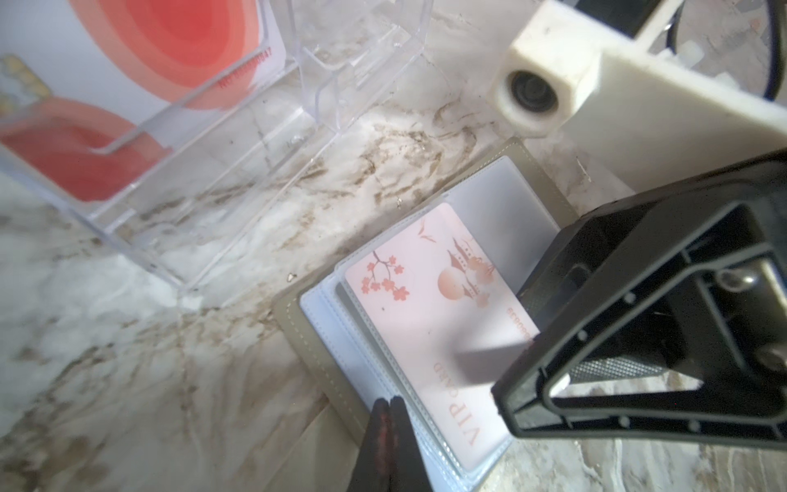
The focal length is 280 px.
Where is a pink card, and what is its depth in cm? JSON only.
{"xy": [455, 326], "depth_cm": 10.9}
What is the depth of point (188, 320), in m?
0.102
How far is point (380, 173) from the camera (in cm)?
14.5
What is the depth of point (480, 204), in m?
0.151
